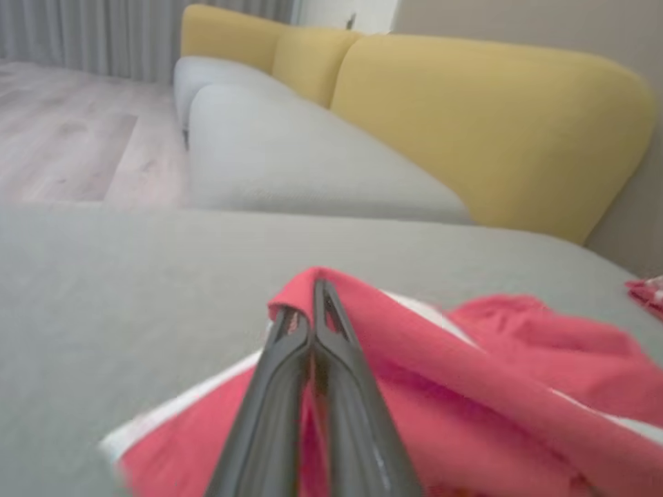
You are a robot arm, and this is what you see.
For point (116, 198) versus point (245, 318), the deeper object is point (116, 198).
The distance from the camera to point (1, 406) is 5 in.
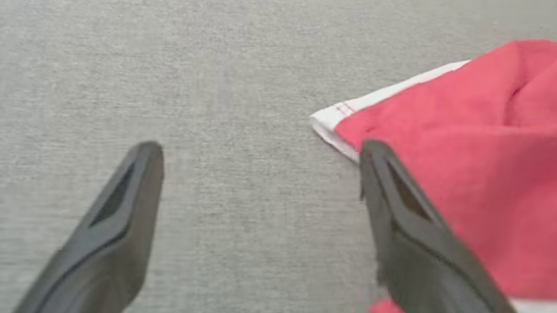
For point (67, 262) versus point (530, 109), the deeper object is point (530, 109).
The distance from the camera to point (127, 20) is 11 in.
